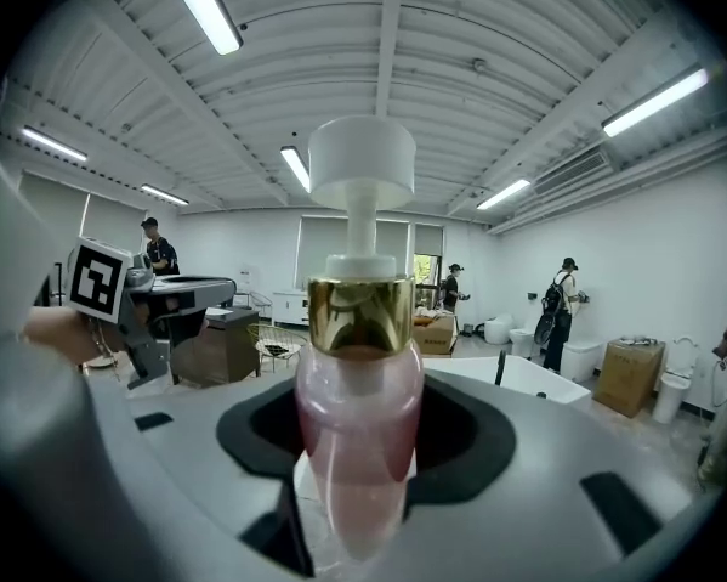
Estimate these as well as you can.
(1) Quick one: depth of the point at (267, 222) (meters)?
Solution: 3.795 meters
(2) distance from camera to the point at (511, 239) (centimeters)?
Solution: 322.7 centimeters
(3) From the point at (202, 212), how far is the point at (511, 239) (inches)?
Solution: 301.3 inches
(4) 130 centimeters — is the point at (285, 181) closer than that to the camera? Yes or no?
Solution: No
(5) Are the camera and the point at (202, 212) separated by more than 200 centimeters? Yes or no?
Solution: Yes
